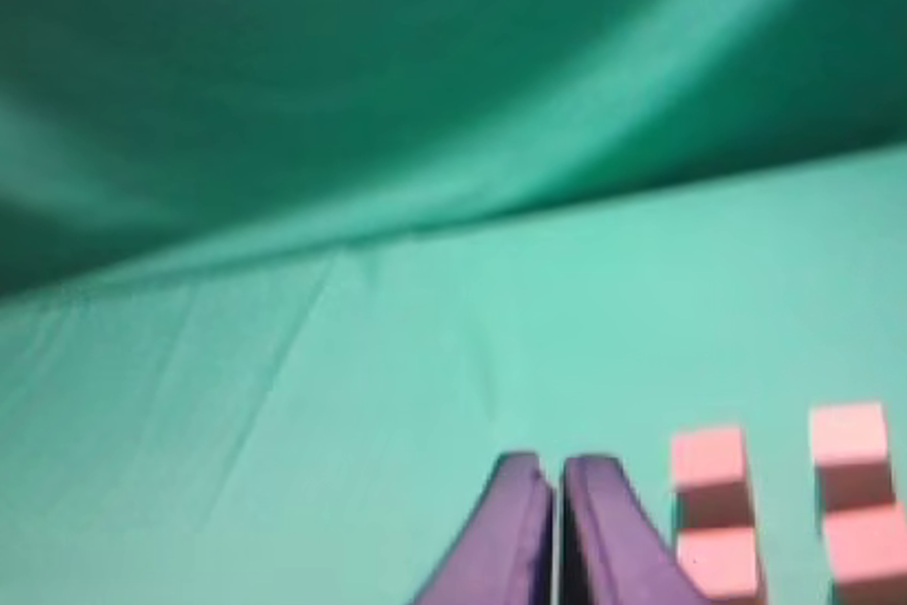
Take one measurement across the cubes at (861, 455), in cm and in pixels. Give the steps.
Actual size ~ 2.9 cm
Edges: (814, 460), (888, 453)
Size in the image = sqrt((888 - 814)**2 + (460 - 453)**2) = 74 px
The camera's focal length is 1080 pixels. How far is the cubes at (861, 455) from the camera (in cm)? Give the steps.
Depth = focal length * actual size / size in the image = 1080 * 2.9 / 74 = 42.3 cm
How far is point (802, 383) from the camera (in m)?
0.52
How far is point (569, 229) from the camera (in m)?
0.73
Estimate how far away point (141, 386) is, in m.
0.70
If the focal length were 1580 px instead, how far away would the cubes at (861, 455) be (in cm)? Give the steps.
Depth = focal length * actual size / size in the image = 1580 * 2.9 / 74 = 61.9 cm
